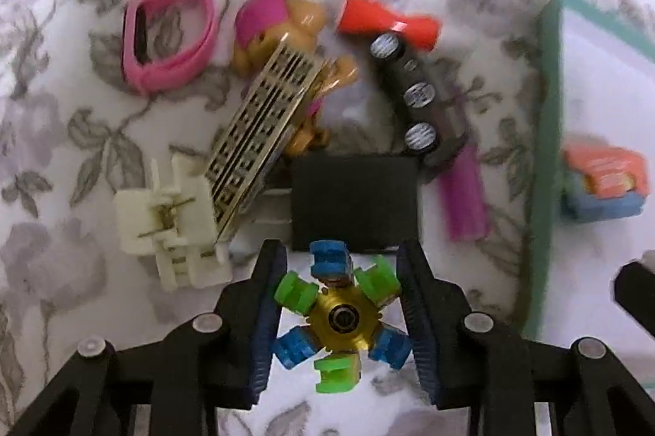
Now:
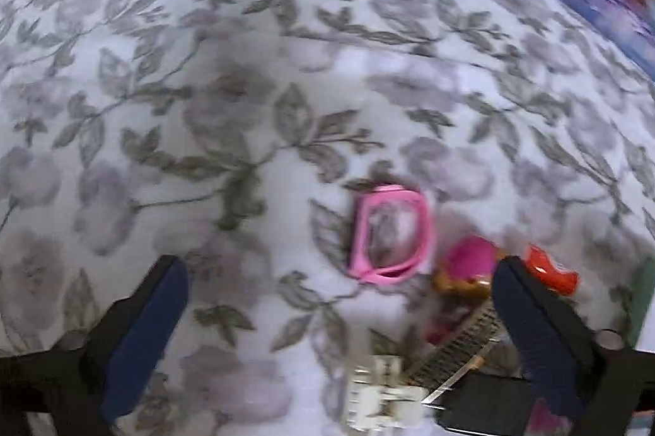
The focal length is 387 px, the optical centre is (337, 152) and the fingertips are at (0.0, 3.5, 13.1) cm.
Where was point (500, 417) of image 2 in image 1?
[380, 214]
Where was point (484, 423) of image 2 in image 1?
[359, 231]
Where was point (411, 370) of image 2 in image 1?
[206, 168]
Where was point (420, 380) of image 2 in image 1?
[214, 176]
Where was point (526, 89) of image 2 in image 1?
out of view
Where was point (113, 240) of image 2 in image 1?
out of view
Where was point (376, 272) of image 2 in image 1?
[151, 71]
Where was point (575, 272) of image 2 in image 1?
[430, 17]
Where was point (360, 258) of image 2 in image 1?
[132, 62]
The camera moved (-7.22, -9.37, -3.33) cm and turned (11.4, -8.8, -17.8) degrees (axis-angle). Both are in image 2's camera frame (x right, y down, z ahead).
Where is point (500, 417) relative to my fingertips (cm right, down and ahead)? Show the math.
In image 1: (380, 214)
Lens distortion: too large to triangulate
Depth ≈ 16.8 cm
Right of the camera ≈ 9.3 cm
Down from the camera ≈ 15.1 cm
From the fingertips = (right, down, depth) − fingertips = (9.3, 15.1, 16.8) − (0.0, 3.5, 13.1) = (9.3, 11.6, 3.7) cm
Between the fingers? no
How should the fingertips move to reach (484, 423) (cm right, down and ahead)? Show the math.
In image 1: (359, 231)
Lens distortion: too large to triangulate
Depth ≈ 16.6 cm
Right of the camera ≈ 8.2 cm
Down from the camera ≈ 15.2 cm
From the fingertips = (right, down, depth) − fingertips = (8.2, 15.2, 16.6) − (0.0, 3.5, 13.1) = (8.2, 11.7, 3.5) cm
Between the fingers? no
